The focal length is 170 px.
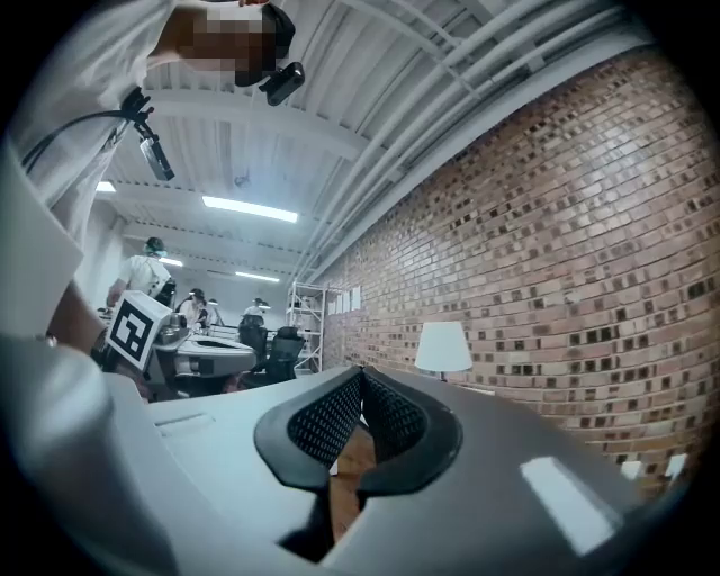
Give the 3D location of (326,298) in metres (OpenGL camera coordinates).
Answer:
(-0.672, -0.275, -3.154)

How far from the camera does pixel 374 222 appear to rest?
2.016 m

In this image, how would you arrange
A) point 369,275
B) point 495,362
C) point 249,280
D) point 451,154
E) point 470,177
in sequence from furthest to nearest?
point 249,280
point 369,275
point 451,154
point 470,177
point 495,362

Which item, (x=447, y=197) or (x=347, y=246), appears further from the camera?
(x=347, y=246)

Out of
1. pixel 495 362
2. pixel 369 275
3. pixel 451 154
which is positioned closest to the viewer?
pixel 495 362

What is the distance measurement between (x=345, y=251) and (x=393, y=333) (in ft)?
5.487

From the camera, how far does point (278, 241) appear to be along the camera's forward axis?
355.7cm

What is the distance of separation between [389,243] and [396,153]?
0.850 metres

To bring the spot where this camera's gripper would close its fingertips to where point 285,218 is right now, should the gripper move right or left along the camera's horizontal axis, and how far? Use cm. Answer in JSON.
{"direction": "left", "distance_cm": 94.4}

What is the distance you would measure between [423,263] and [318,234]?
2158 millimetres

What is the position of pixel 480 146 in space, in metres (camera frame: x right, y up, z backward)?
(0.831, 0.964, -0.849)

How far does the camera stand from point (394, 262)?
5.100 feet

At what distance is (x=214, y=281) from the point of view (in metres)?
4.193

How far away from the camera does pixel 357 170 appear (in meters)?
1.446

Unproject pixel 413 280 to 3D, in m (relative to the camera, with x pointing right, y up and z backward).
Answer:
(0.401, 0.027, -1.302)

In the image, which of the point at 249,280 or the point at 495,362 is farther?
the point at 249,280

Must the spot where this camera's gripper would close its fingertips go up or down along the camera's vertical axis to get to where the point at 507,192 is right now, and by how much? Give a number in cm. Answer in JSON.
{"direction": "up", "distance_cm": 56.7}

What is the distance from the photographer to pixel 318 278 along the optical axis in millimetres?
3936

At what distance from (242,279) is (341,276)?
385.7cm

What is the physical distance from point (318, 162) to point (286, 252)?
9.109 ft

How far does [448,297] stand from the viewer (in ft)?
3.310

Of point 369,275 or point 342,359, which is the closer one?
point 369,275

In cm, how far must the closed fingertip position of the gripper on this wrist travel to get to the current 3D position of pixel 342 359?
228.2

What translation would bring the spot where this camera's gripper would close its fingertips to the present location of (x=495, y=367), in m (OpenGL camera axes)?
(0.675, -0.365, -0.567)

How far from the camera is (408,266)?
1.376 meters

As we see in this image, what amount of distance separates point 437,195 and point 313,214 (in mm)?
2143

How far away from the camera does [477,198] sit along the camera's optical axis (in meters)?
0.887
